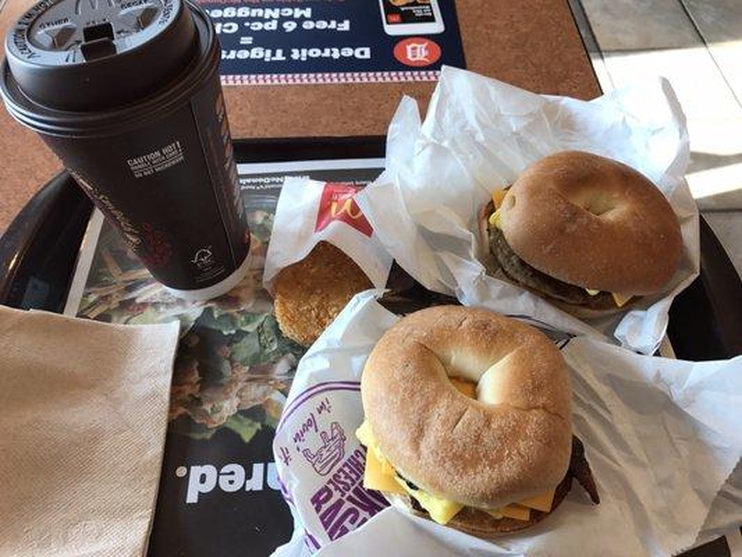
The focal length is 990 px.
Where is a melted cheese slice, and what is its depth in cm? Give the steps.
Location: (426, 500)
Endpoints: (366, 458), (547, 511)
Size in the image = √((547 - 366)² + (511 - 458)²) = 189 px
Physical size ≈ 8.8 cm
Distance from the camera = focal length × physical size / size in the image = 990 × 8.8 / 189 = 46.1 cm
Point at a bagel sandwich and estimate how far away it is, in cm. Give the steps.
Location: (471, 421)
Endpoints: (390, 329), (549, 513)
Size in the image = √((549 - 390)² + (513 - 329)²) = 243 px
Physical size ≈ 11.1 cm
Distance from the camera = focal length × physical size / size in the image = 990 × 11.1 / 243 = 45.2 cm
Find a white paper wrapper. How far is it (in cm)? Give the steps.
Location: (493, 159)
Endpoints: (368, 187), (688, 190)
Size in the image = √((688 - 368)² + (190 - 187)²) = 320 px
Physical size ≈ 18.4 cm
Distance from the camera = focal length × physical size / size in the image = 990 × 18.4 / 320 = 56.9 cm
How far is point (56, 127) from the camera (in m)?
0.407
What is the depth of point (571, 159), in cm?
54.5
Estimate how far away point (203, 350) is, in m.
0.525
